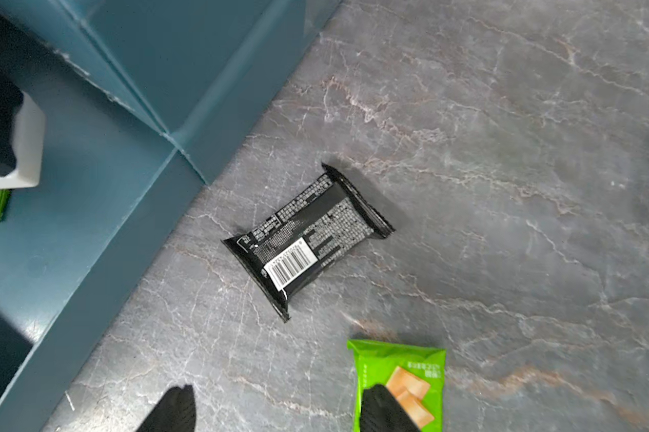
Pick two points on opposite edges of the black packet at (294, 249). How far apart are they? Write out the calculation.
True span ≈ 7.4 cm
Edge pixels: (255, 280), (362, 197)
Span in pixels = √((362 − 255)² + (280 − 197)²) = 135 px
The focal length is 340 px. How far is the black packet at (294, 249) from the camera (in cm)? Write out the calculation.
Distance from the camera = focal length × true span ÷ span in pixels = 340 × 7.4 ÷ 135 = 18.6 cm
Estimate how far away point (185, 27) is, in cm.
10.0
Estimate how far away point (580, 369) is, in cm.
19.0
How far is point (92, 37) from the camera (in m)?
0.08
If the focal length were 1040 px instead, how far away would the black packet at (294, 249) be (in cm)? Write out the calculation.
Distance from the camera = focal length × true span ÷ span in pixels = 1040 × 7.4 ÷ 135 = 57.0 cm
